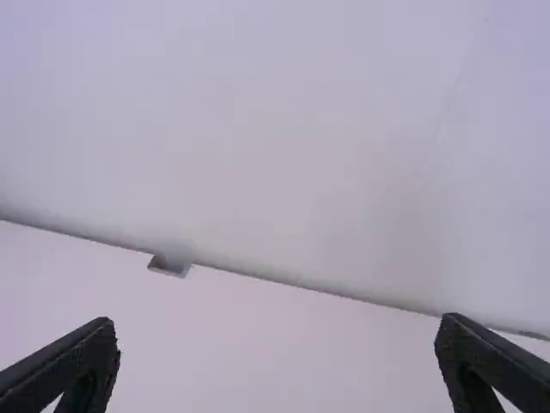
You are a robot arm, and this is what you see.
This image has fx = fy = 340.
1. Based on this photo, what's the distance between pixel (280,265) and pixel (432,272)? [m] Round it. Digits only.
0.22
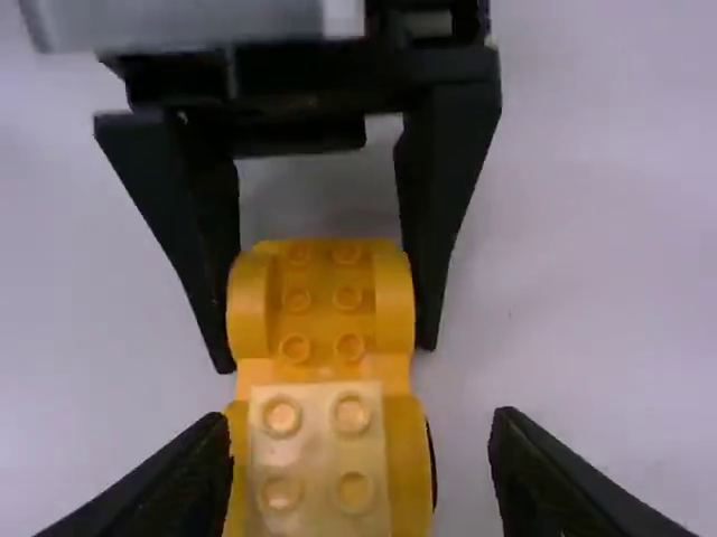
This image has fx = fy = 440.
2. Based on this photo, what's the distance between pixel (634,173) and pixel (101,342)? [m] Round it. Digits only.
0.23
